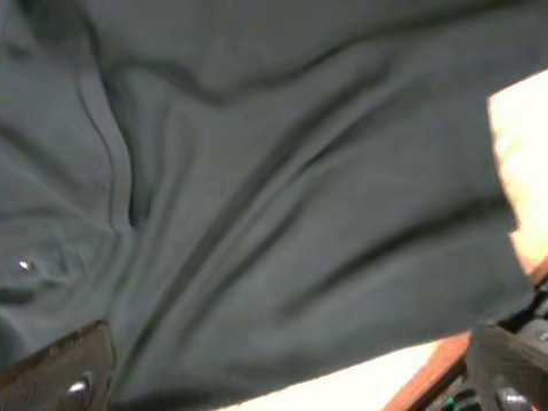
Horizontal alignment with the shirt seen at (279, 171) requires moving which way, left or right?
left
The shirt seen at (279, 171): still ahead of the fingertips after they advance 25 centimetres in the direction they face? (yes/no)
No
